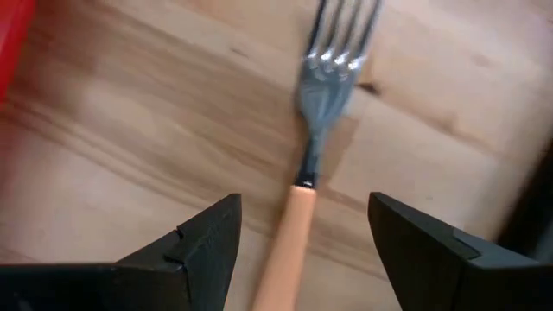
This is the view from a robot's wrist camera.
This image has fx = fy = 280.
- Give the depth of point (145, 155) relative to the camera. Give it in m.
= 0.115
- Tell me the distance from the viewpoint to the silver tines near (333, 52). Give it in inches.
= 4.4
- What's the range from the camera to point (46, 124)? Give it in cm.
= 11.2
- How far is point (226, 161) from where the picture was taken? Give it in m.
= 0.116
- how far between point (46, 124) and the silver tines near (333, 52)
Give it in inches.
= 4.7
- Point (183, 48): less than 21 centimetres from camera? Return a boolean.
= true
